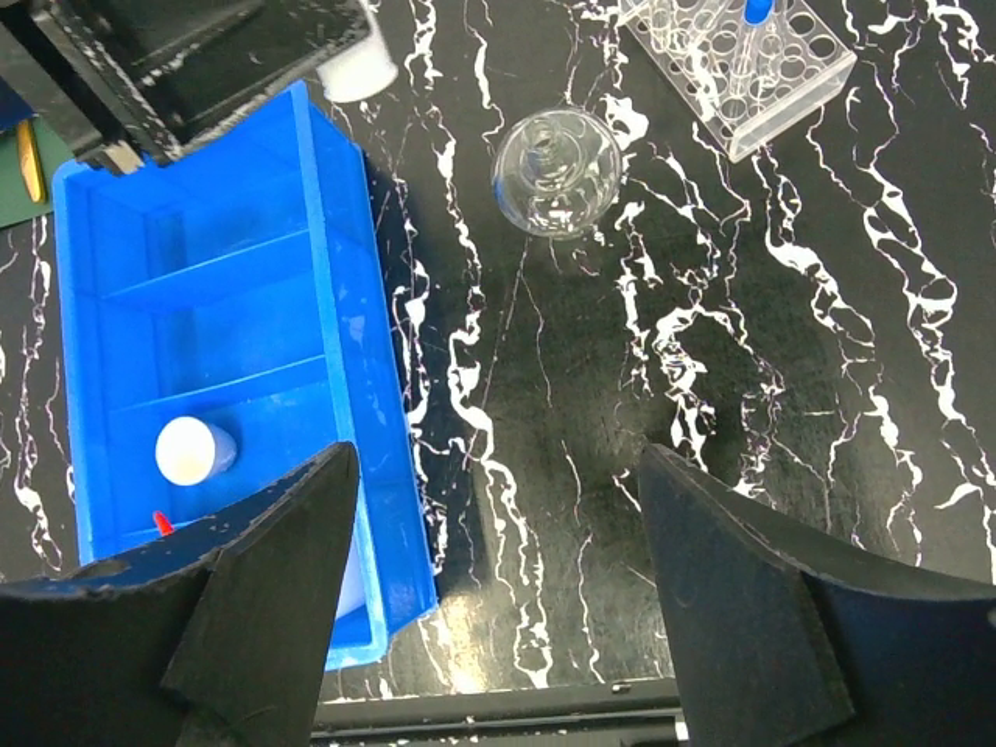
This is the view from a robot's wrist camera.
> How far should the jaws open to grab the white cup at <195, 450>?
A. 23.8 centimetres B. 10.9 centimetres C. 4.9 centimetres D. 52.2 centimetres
C. 4.9 centimetres
